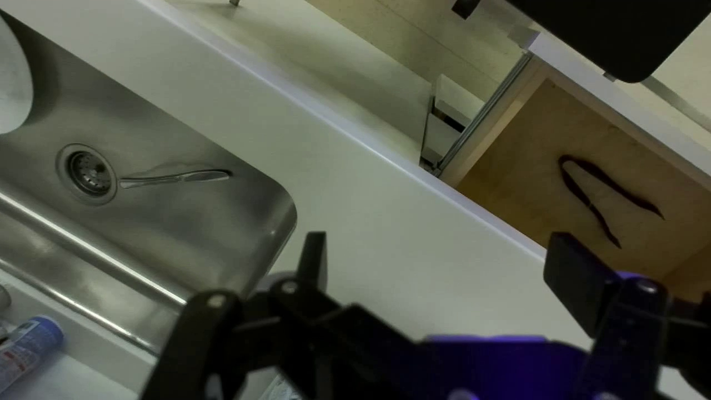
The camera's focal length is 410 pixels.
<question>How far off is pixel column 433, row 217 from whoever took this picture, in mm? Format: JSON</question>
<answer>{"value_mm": 462}</answer>
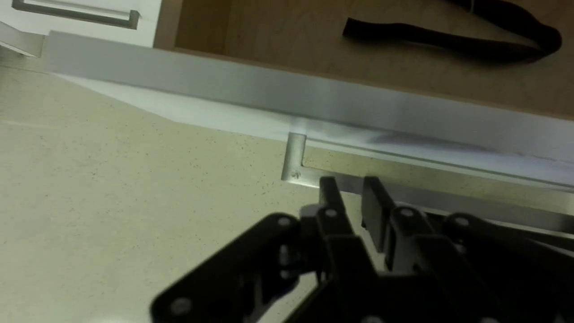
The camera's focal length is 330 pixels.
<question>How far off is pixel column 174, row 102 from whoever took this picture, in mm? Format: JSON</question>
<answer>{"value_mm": 171}</answer>
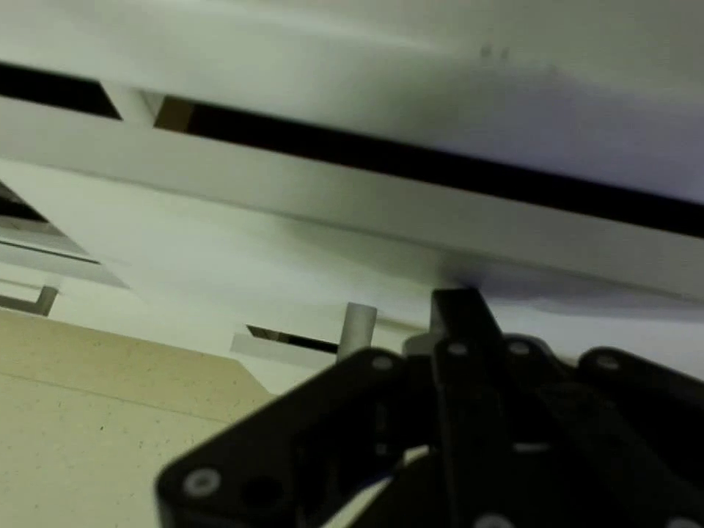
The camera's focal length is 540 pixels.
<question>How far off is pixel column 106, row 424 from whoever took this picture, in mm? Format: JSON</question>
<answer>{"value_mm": 851}</answer>
